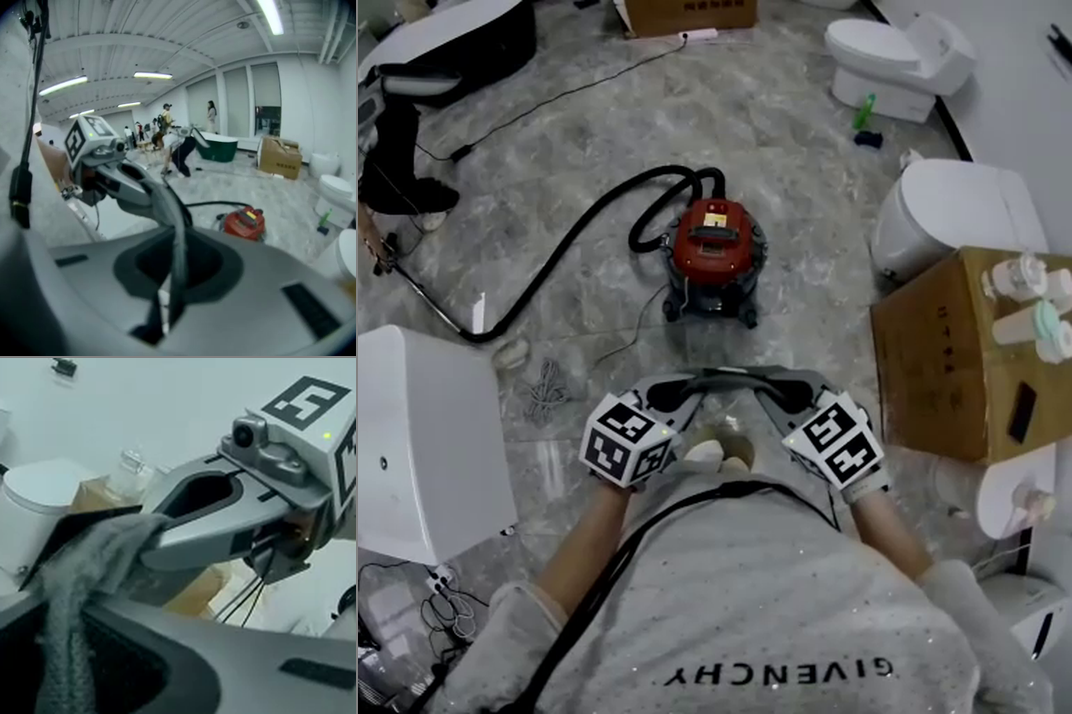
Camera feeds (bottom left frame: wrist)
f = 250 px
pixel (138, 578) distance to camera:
6.8 in.
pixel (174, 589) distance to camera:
8.0 in.
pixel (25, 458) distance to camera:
67.1 in.
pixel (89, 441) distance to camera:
64.2 in.
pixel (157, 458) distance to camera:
64.9 in.
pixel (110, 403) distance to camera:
60.2 in.
